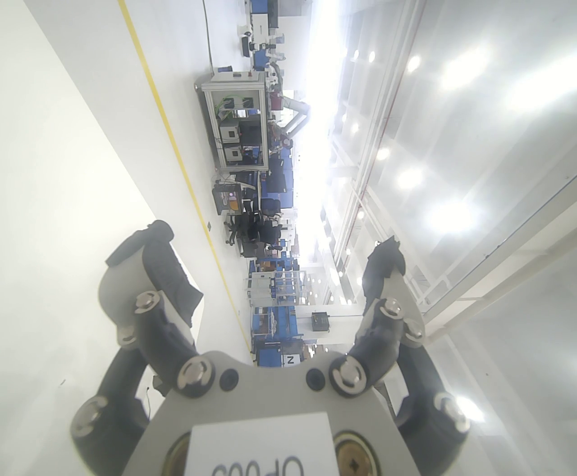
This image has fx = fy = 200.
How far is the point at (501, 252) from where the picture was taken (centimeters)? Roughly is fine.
Around 300 centimeters.
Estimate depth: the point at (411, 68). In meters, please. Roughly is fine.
Its depth is about 4.32 meters.
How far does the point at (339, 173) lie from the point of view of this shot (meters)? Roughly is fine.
Roughly 6.33 meters.
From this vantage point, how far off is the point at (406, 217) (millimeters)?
It's about 4957 millimeters away.
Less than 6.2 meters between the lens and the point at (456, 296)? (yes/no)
yes
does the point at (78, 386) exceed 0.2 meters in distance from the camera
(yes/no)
yes
